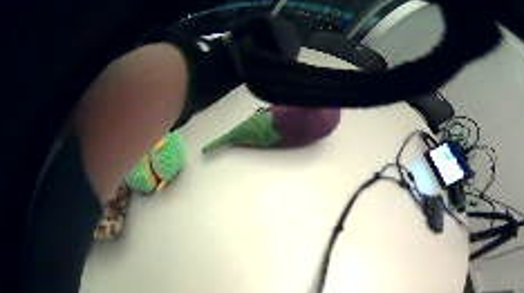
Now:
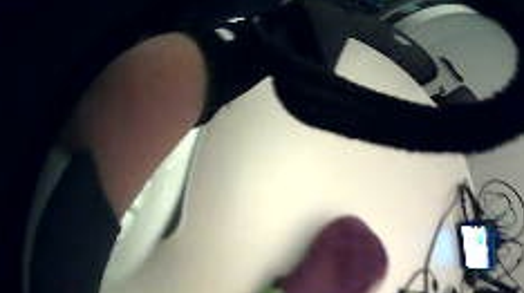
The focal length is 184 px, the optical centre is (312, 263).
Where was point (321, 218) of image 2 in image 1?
hidden
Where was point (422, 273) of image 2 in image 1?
[394, 166]
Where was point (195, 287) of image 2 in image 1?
[202, 139]
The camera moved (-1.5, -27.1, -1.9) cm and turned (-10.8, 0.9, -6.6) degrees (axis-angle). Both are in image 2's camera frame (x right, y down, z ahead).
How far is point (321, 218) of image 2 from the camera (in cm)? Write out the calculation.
In image 1: hidden, so can't triangulate
Depth by eye: about 23.4 cm
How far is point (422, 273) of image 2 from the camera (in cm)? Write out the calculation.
In image 1: (394, 166)
Lens distortion: too large to triangulate
Depth by eye: about 32.9 cm
